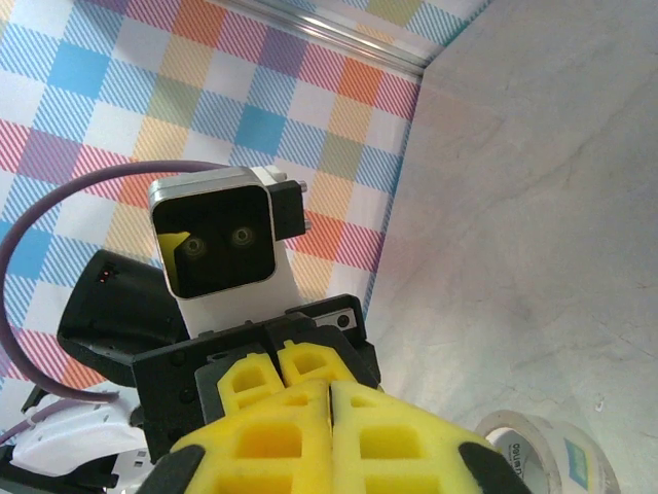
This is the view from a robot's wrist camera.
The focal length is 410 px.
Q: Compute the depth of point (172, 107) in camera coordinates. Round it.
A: 0.79 metres, roughly.
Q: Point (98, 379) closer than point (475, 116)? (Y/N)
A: N
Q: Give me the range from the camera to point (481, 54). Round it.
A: It's about 0.62 metres away.
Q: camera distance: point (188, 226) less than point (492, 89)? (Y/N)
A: Y
